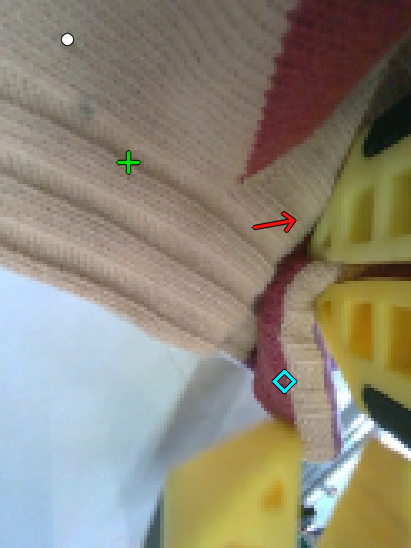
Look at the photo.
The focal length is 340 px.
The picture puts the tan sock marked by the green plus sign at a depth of 2in.
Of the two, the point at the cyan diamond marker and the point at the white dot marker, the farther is the point at the cyan diamond marker.
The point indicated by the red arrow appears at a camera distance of 3in.
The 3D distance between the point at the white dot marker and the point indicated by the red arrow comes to 2in.
